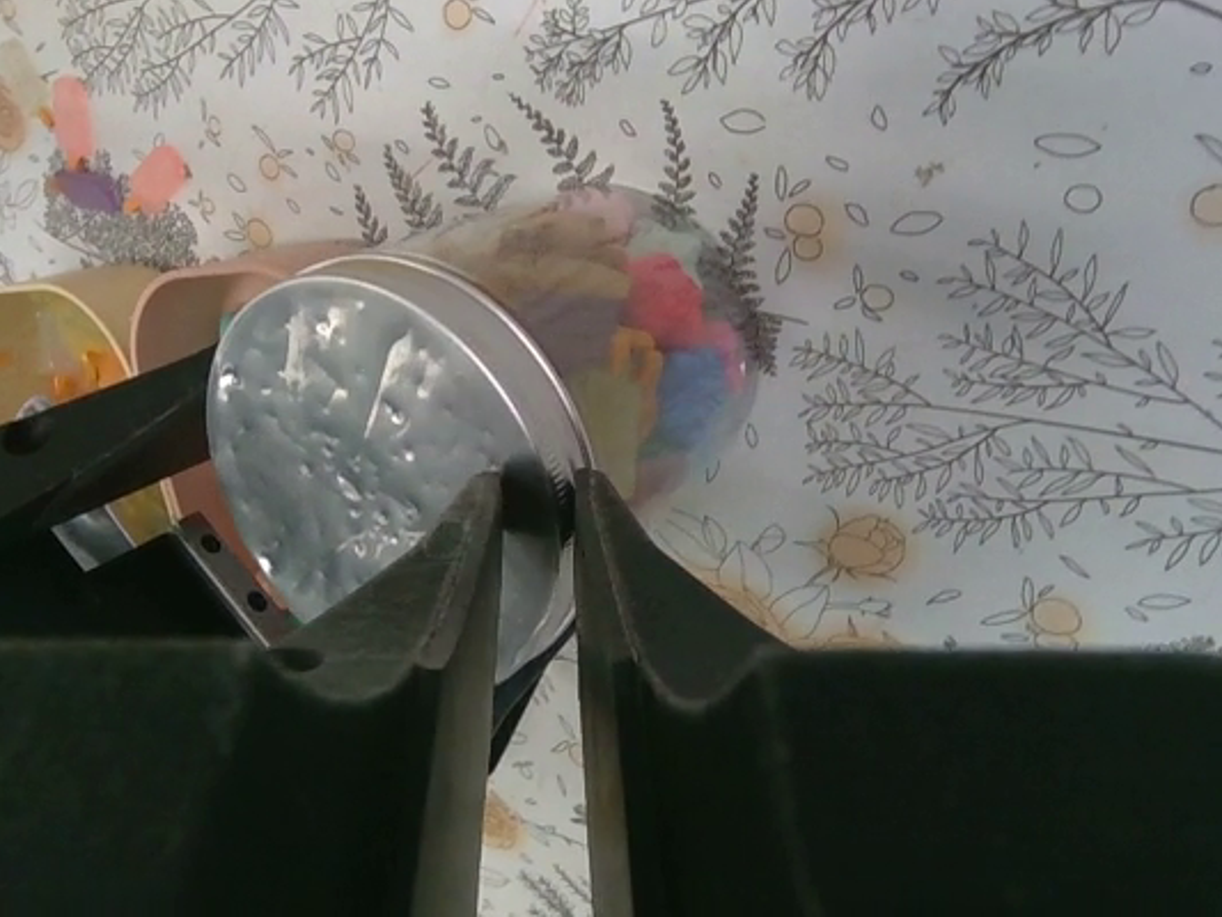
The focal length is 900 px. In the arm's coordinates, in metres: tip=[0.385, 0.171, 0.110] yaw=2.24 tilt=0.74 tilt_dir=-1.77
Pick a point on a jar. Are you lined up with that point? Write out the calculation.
Jar: at (542, 342)
Where the gripper would land if it went straight down: (624, 428)
Gap right in the image ≈ -0.005 m
Gap up in the image ≈ 0.023 m
Image right, in the arm's axes = (cos(yaw), sin(yaw)) = (cos(2.24), sin(2.24)) = (-0.620, 0.784)
Image up, in the arm's axes = (-sin(yaw), cos(yaw)) = (-0.784, -0.620)
Move = gap right * image right + gap up * image up = -0.005 * (-0.620, 0.784) + 0.023 * (-0.784, -0.620) = (-0.015, -0.018) m
Target = tip + move = (0.385, 0.171) + (-0.015, -0.018) = (0.370, 0.153) m
Distance to move = sqrt((-0.015)^2 + (-0.018)^2) = 0.023 m
Lined up (within 0.02 m)? 0.023 >= 0.02, so no
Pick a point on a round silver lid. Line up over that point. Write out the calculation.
Round silver lid: at (374, 383)
Where the gripper would land if it went straight down: (624, 428)
Gap right in the image ≈ -0.032 m
Gap up in the image ≈ 0.015 m
Image right, in the arm's axes = (cos(yaw), sin(yaw)) = (cos(2.24), sin(2.24)) = (-0.620, 0.784)
Image up, in the arm's axes = (-sin(yaw), cos(yaw)) = (-0.784, -0.620)
Move = gap right * image right + gap up * image up = -0.032 * (-0.620, 0.784) + 0.015 * (-0.784, -0.620) = (0.008, -0.034) m
Target = tip + move = (0.385, 0.171) + (0.008, -0.034) = (0.393, 0.137) m
Distance to move = sqrt(0.008^2 + (-0.034)^2) = 0.035 m
Lined up before the move (within 0.02 m)? 0.035 >= 0.02, so no
